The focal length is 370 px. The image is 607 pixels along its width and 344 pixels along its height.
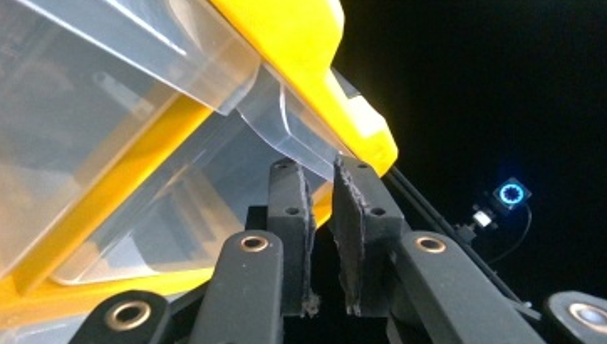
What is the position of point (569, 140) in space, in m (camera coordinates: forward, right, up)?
(1.166, 0.828, 0.100)

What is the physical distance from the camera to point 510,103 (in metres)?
1.223

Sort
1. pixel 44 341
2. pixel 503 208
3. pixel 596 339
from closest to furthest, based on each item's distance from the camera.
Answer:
pixel 596 339
pixel 44 341
pixel 503 208

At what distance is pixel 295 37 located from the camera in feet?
0.217

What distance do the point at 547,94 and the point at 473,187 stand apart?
36.7 cm

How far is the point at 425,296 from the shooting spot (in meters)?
0.061

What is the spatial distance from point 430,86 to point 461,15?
0.248 meters

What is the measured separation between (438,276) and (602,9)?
1351 millimetres

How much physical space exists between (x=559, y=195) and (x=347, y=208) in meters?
1.341

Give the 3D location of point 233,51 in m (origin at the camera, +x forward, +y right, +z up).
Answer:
(0.062, -0.012, 0.021)

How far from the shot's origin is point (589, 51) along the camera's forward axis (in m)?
1.083

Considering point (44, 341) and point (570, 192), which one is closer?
point (44, 341)

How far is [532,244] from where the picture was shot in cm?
119.4

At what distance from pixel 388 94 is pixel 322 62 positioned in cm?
134.2

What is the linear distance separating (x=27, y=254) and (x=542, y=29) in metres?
1.396

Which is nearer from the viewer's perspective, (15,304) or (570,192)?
(15,304)

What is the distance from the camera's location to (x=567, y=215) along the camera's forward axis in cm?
116.6

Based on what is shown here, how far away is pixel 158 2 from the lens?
0.154 feet

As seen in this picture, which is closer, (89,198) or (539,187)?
(89,198)

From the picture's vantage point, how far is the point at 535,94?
119.1cm

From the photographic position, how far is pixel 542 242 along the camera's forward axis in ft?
3.892

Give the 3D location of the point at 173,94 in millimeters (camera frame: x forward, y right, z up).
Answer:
(77, -28, 17)

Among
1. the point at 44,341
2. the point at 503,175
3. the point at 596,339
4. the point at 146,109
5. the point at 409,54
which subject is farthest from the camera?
the point at 409,54
